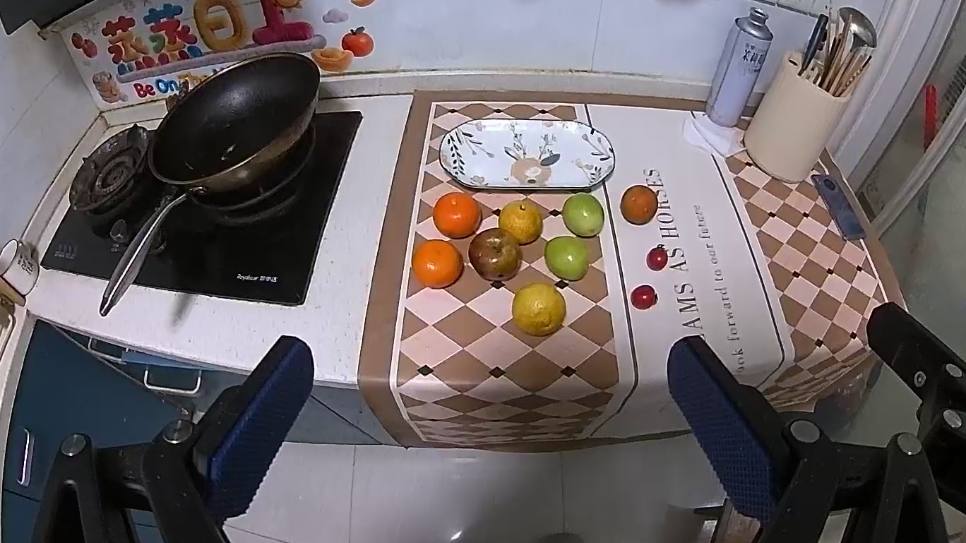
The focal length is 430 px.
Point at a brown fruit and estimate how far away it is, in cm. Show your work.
Location: (495, 253)
Edges: (483, 232), (507, 280)
Span in pixels = √((507 − 483)² + (280 − 232)²) = 54 px
Actual span ≈ 6.5 cm
Distance from the camera = focal length × actual span / span in pixels = 430 × 6.5 / 54 = 51.8 cm
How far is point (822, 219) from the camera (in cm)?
60.6
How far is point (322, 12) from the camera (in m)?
0.683
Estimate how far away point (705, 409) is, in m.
0.089
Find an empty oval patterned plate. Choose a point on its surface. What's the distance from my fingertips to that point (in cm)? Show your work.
Where the fingertips would meet: at (486, 323), depth ≈ 13.1 cm
Empty oval patterned plate: at (528, 154), depth ≈ 69.2 cm
Ahead = object depth − fingertip depth = 69.2 − 13.1 = 56.1 cm
Right of the fingertips ≈ 6.7 cm
Down from the fingertips ≈ -12.4 cm
Straight-line distance = √(ahead² + right² + down²) = √(56.1² + 6.7² + (-12.4)²) = 57.8 cm
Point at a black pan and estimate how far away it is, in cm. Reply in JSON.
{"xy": [235, 132], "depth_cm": 65.8}
